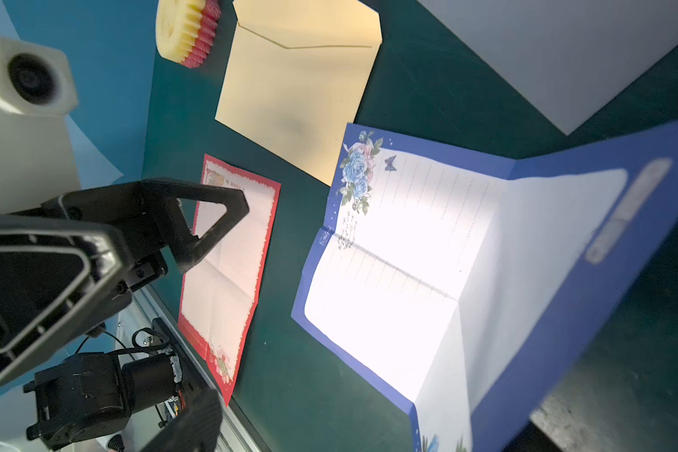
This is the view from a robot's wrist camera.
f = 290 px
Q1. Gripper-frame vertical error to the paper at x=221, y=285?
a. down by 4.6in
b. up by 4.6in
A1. a

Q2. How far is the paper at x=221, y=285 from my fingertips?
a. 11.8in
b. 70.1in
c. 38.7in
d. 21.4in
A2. a

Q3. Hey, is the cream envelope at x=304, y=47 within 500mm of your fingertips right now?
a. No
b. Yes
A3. b

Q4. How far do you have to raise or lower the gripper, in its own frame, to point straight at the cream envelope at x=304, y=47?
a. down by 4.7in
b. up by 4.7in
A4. b

